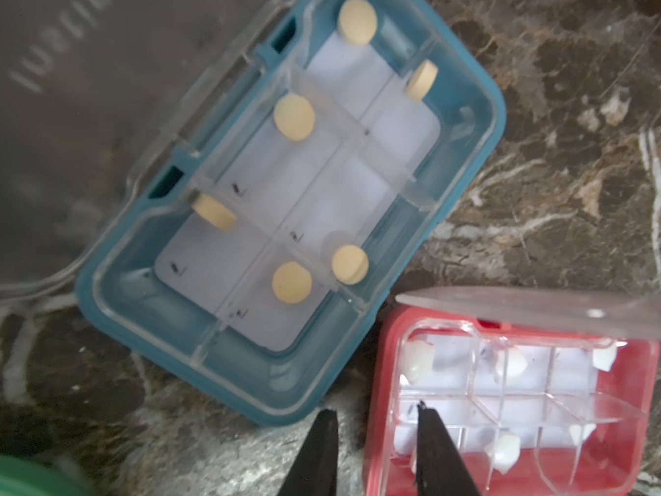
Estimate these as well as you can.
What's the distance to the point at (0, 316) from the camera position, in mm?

100 mm

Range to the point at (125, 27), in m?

0.097 m

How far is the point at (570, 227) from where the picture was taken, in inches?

4.8 in

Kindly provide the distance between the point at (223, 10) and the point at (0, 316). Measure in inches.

3.9 in

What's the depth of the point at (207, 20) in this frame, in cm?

9.9 cm

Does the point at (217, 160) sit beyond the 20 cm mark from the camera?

no

